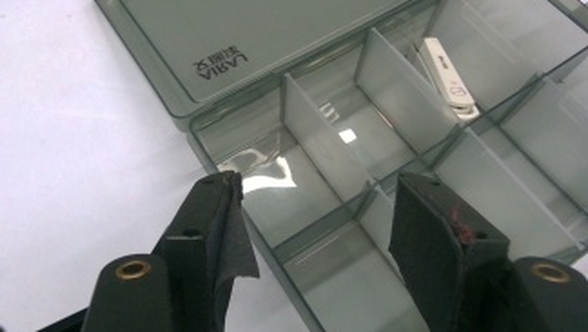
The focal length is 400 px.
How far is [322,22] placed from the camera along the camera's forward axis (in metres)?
0.244

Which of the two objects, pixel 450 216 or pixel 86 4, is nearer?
pixel 450 216

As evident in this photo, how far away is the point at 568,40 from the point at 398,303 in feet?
0.537

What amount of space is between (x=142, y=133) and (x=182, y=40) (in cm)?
6.4

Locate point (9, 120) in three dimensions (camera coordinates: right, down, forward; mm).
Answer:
(-153, -24, 206)

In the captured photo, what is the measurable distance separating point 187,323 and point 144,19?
21.5 centimetres

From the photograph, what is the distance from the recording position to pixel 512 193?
0.164 meters

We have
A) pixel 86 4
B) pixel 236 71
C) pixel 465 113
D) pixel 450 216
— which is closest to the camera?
pixel 450 216

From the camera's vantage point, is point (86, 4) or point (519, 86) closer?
point (519, 86)

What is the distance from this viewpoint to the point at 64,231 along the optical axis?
18.2 centimetres

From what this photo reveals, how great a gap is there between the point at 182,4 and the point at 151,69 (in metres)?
0.051

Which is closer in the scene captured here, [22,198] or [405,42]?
[22,198]

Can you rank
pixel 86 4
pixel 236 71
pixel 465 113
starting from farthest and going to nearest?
pixel 86 4 → pixel 236 71 → pixel 465 113

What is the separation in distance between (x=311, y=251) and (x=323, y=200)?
27mm

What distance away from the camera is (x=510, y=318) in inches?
2.65

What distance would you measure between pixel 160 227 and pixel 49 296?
57mm

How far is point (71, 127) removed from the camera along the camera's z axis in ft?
0.676

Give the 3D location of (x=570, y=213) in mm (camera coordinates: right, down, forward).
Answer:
(138, 24, 200)

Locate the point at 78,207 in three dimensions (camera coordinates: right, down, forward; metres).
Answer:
(-0.105, 0.020, 0.187)

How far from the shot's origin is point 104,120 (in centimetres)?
20.9

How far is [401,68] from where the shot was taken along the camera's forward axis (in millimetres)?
186

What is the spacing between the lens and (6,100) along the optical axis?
0.691 feet

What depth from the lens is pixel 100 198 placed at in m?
0.190
